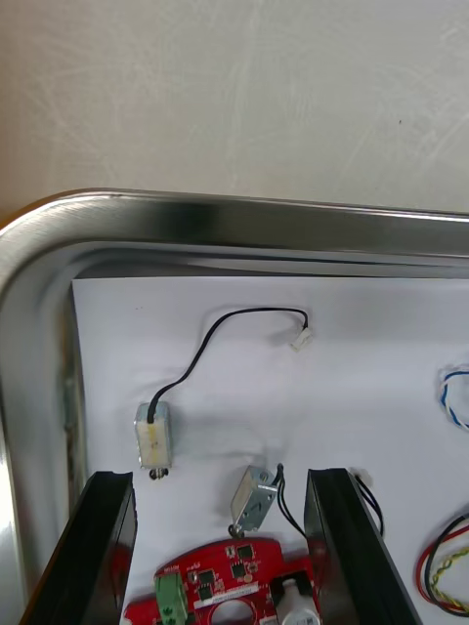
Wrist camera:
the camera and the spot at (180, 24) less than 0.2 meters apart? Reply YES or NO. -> YES
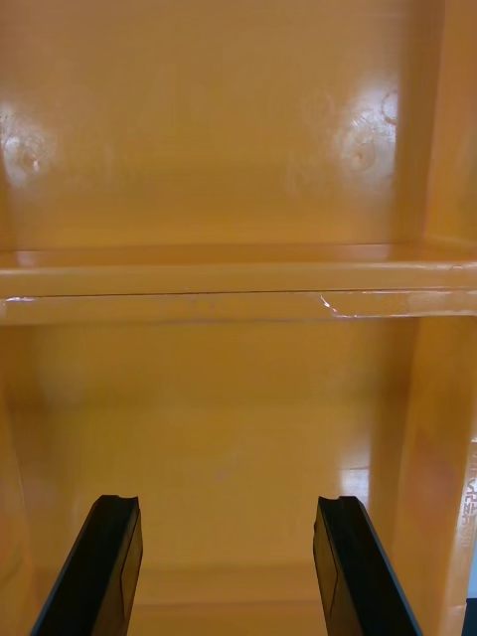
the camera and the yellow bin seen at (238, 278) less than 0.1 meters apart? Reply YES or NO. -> NO
